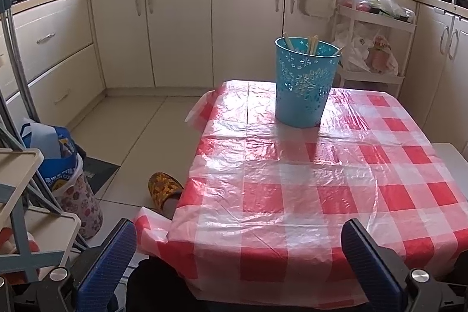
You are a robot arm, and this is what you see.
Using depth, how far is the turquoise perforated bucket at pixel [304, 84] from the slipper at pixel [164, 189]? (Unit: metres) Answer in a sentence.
The distance of the turquoise perforated bucket from the slipper is about 0.62 m.

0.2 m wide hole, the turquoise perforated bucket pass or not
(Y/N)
Y

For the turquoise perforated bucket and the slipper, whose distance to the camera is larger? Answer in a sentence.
In terms of distance to the camera, between the turquoise perforated bucket and the slipper the larger belongs to the slipper.

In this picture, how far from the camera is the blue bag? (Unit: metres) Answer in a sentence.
The distance between the lens and the blue bag is 0.59 m.

